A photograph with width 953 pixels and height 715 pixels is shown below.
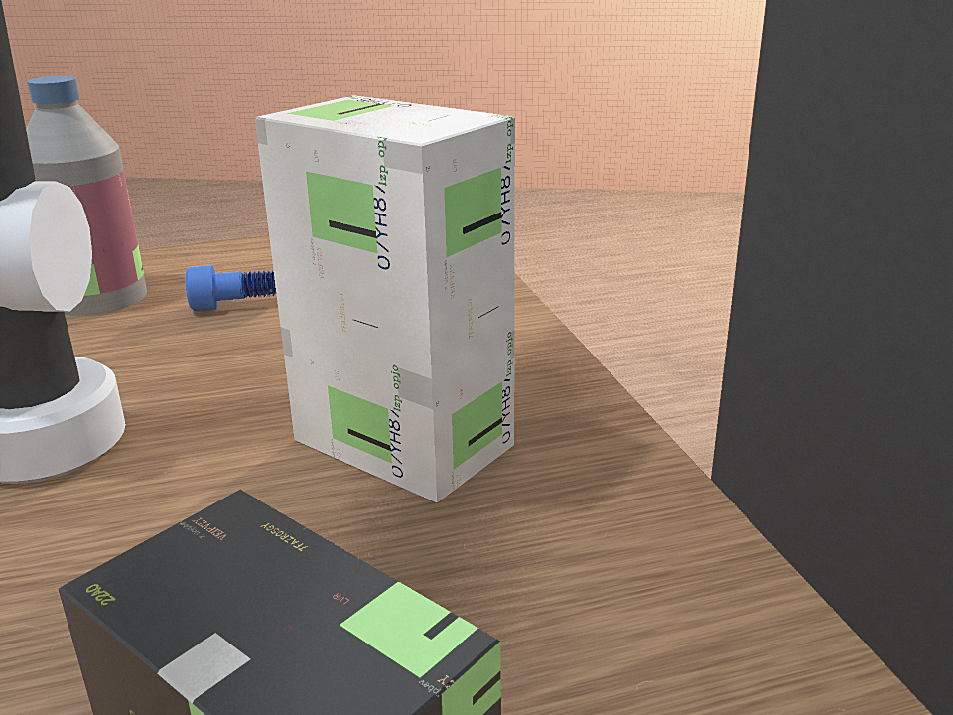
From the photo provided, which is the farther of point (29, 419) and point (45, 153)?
point (45, 153)

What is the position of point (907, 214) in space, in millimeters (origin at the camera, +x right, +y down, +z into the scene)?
(338, -112, 706)

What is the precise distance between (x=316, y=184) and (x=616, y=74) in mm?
2743

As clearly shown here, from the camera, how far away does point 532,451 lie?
466mm

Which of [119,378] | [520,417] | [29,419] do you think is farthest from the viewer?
[119,378]

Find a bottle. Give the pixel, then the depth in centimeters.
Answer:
[95,184], 60.5 centimeters

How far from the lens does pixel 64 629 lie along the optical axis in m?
0.355

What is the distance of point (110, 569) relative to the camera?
0.266 m

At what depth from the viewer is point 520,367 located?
0.552 meters

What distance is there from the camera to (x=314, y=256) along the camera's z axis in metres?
0.414

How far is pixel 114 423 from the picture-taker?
0.471 meters

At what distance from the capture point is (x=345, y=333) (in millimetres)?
420

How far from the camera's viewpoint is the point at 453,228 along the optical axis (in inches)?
15.00

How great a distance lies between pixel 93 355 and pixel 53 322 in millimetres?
143

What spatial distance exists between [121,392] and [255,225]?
237.3 cm

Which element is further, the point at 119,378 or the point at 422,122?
the point at 119,378

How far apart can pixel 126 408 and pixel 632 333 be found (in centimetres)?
163.8

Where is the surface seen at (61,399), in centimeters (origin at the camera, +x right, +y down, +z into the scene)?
(-20.8, 2.1, 45.1)
